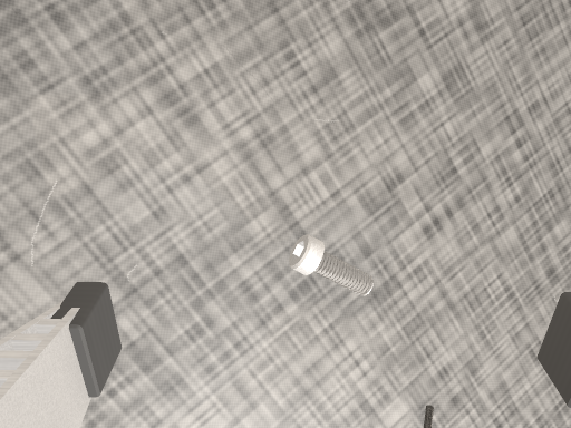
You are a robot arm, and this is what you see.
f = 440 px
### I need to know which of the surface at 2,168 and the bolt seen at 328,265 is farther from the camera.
bolt seen at 328,265

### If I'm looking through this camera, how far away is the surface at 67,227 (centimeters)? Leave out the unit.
12.7

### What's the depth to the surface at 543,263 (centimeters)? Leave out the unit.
18.8

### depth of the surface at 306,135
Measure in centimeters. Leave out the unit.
14.8

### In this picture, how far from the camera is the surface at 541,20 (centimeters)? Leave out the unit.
17.5

